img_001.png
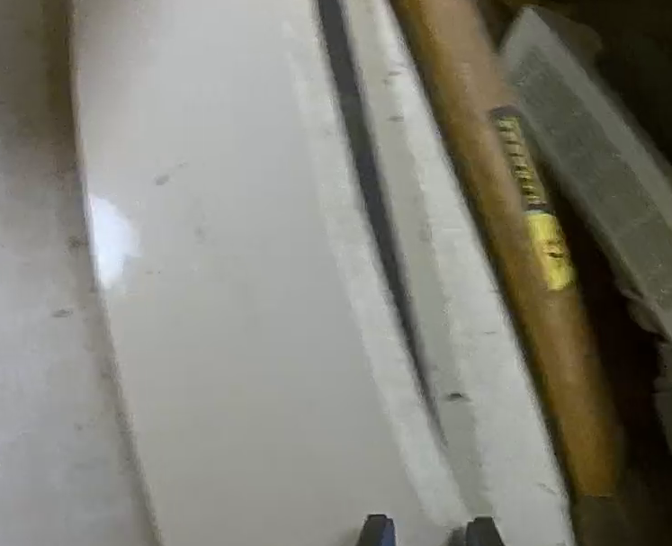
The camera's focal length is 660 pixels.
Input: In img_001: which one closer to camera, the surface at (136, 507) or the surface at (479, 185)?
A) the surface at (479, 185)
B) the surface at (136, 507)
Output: A
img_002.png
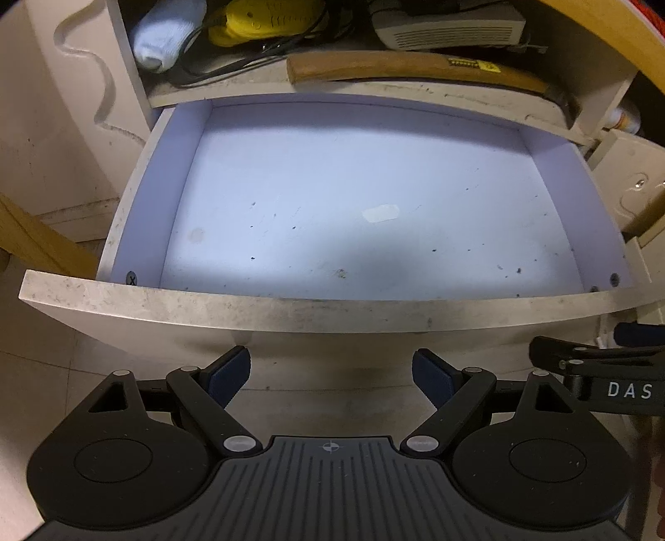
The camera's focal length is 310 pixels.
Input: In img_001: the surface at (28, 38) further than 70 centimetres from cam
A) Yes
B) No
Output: B
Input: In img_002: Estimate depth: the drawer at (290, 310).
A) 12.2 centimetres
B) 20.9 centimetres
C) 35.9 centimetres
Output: A
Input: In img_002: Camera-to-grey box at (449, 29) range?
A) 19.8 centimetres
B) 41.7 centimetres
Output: A
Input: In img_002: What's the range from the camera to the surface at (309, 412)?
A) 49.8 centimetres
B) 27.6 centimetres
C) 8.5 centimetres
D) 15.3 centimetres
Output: B
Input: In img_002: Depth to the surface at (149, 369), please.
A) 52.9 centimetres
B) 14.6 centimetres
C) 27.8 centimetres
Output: C
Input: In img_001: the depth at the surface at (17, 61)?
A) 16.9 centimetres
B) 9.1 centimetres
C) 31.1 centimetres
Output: C
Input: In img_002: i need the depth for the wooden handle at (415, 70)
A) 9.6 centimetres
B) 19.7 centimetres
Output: B
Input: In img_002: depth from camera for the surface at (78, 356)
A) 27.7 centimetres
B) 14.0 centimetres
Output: A
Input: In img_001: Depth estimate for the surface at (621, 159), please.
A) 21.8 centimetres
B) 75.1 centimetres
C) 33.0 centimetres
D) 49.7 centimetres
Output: A
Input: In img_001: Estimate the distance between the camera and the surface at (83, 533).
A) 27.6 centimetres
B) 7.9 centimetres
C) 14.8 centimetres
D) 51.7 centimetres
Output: A
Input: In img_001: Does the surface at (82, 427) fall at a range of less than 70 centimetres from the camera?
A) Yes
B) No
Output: A
